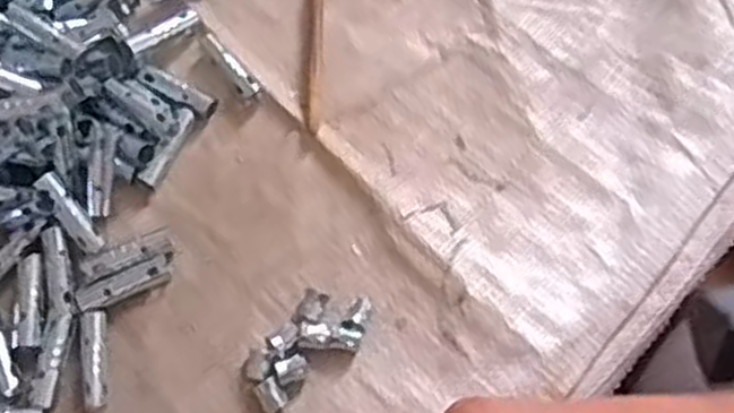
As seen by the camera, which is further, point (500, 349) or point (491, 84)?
point (491, 84)

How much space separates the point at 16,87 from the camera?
37.9 centimetres

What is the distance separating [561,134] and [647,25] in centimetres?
7.3

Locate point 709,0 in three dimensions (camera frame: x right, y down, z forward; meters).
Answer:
(0.164, -0.099, 0.425)

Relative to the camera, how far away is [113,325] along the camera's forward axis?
382mm

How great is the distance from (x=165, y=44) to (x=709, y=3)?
0.260m

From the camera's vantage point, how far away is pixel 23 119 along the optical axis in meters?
0.369

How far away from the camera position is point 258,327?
382 millimetres

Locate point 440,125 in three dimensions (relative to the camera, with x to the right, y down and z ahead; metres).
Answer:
(0.034, -0.038, 0.417)

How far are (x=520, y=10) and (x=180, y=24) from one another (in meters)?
0.163

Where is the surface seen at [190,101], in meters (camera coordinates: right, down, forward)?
(-0.080, -0.048, 0.409)

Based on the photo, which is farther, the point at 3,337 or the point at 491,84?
the point at 491,84

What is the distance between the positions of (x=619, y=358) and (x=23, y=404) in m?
0.242

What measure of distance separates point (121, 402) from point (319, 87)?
0.160m

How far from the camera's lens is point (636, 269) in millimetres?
385

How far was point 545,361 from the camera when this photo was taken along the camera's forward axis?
14.54 inches

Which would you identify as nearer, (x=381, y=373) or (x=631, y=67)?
(x=381, y=373)

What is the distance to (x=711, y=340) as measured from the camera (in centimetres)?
32.2

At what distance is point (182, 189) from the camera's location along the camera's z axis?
0.404 metres

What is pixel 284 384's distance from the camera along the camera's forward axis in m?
0.368

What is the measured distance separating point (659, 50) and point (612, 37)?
0.023 m
